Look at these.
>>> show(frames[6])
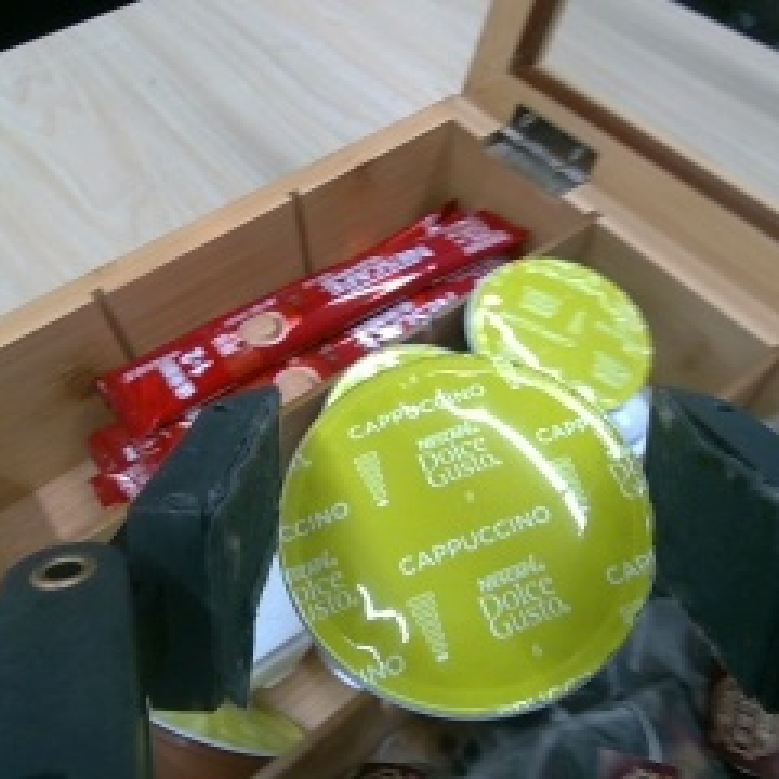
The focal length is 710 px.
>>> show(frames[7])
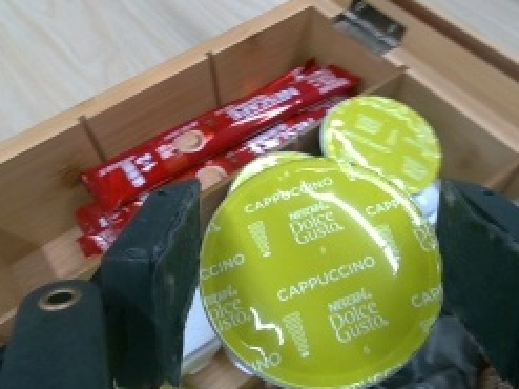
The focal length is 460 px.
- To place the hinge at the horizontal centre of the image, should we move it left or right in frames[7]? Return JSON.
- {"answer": "left"}
